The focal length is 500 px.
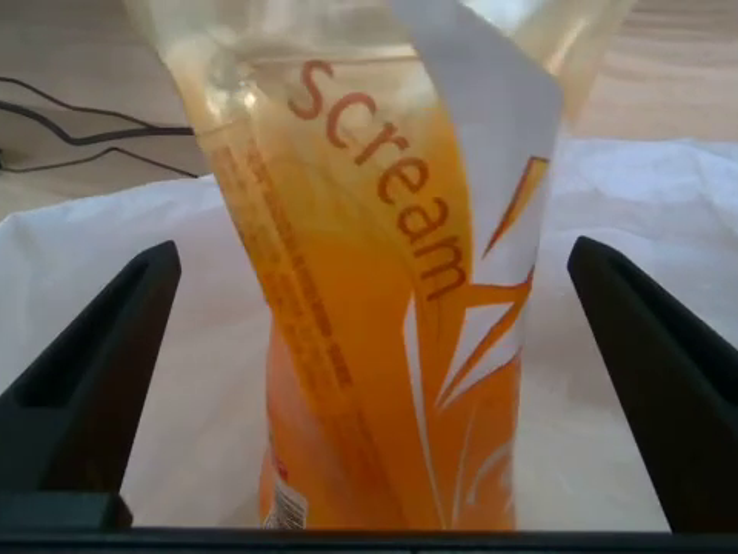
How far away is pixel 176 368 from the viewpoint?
177 millimetres

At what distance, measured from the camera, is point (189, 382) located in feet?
0.57

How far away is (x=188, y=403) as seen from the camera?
166 mm

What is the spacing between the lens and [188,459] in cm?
15.0

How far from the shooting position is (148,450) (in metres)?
0.15
